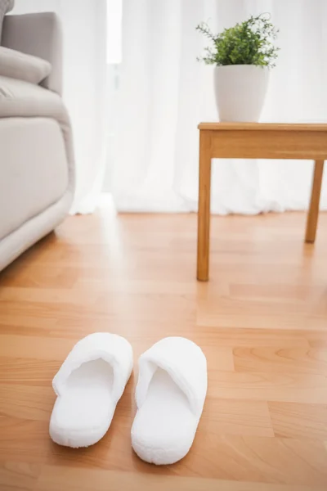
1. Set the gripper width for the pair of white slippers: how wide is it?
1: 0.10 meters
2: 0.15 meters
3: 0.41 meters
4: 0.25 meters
4
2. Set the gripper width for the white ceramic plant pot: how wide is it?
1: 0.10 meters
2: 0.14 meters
2
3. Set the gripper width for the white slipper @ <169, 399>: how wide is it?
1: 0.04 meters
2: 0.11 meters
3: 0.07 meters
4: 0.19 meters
2
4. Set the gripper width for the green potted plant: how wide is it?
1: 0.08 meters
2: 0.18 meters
2
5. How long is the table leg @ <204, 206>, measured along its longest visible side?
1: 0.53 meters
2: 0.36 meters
2
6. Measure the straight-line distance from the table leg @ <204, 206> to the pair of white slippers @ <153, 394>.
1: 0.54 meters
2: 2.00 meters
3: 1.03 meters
1
